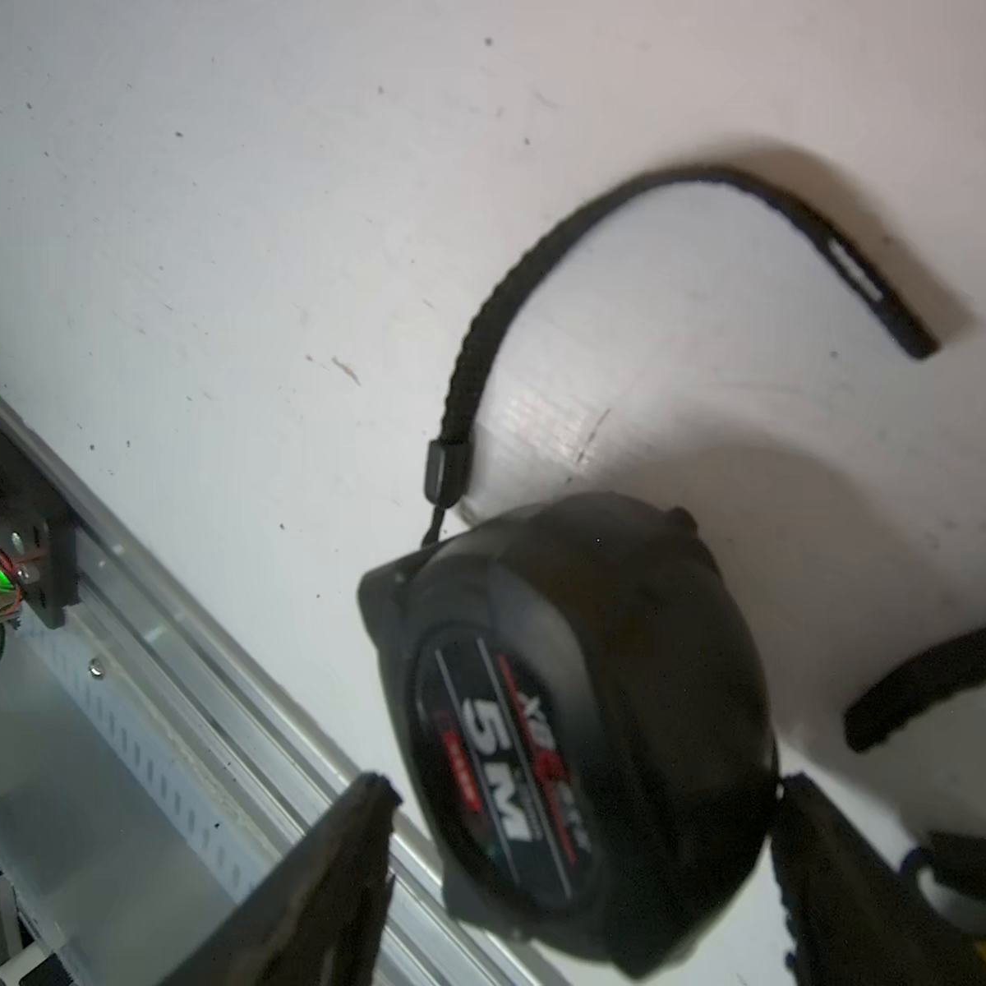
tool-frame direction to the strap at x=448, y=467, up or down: up
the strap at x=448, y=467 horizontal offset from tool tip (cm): left: 2.8
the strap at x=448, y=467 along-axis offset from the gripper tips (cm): 4.9
